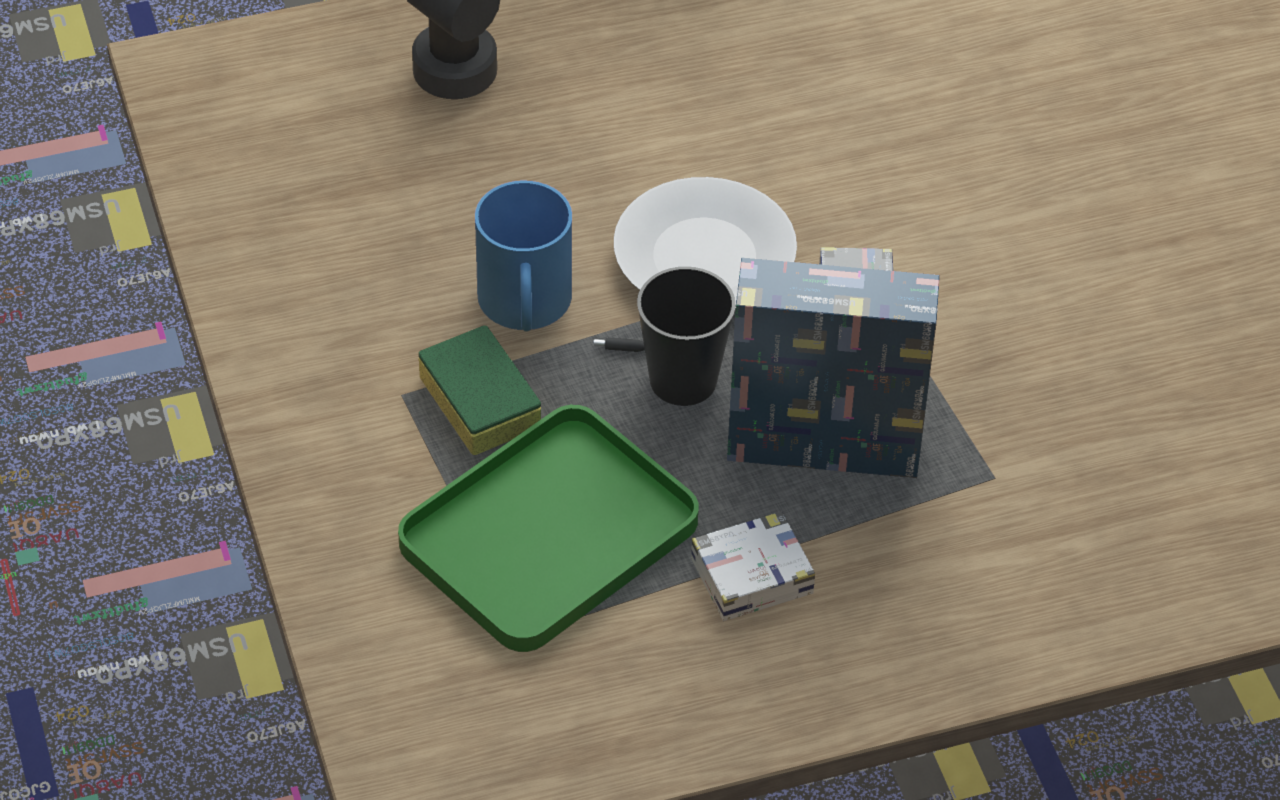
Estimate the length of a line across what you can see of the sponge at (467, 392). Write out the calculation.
Real size: about 7.6 cm
Opposite edges: (443, 410), (512, 363)
Size in the image = sqrt((512 - 443)^2 + (410 - 363)^2) = 83 px
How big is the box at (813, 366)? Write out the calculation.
Real size: about 16.7 cm
Opposite edges: (733, 359), (929, 376)
Size in the image = sqrt((929 - 733)^2 + (376 - 359)^2) = 197 px
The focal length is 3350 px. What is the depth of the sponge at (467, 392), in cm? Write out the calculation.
Distance from the camera = focal length * real size / size in the image = 3350 * 7.6 / 83 = 306.7 cm
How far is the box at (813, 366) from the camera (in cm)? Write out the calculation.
Distance from the camera = focal length * real size / size in the image = 3350 * 16.7 / 197 = 284.0 cm
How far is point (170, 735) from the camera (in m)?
3.704
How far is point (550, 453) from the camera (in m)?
2.966
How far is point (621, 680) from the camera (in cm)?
281.3
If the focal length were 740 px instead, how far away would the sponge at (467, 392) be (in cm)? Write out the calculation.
Distance from the camera = focal length * real size / size in the image = 740 * 7.6 / 83 = 67.8 cm
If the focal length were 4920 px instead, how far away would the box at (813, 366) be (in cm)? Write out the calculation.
Distance from the camera = focal length * real size / size in the image = 4920 * 16.7 / 197 = 417.1 cm
